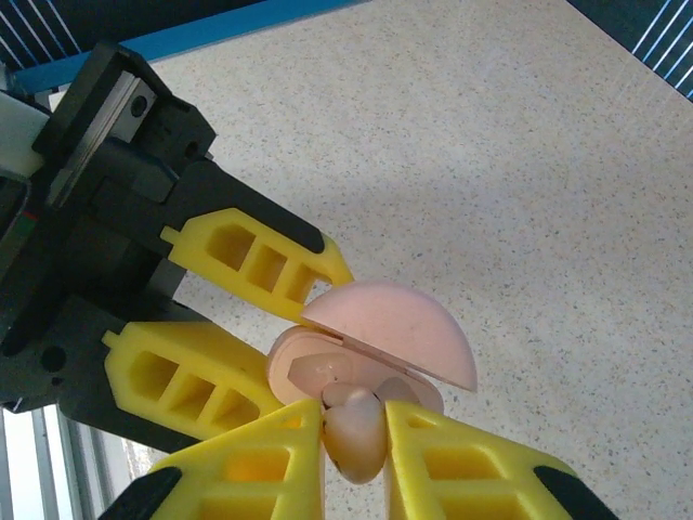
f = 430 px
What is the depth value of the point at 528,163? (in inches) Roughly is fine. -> 18 inches
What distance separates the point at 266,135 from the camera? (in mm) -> 484 millimetres
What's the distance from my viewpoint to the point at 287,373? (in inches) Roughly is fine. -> 4 inches
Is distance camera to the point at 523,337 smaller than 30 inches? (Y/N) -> Y
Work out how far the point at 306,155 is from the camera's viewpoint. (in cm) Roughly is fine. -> 47 centimetres
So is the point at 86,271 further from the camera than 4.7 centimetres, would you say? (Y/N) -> Y
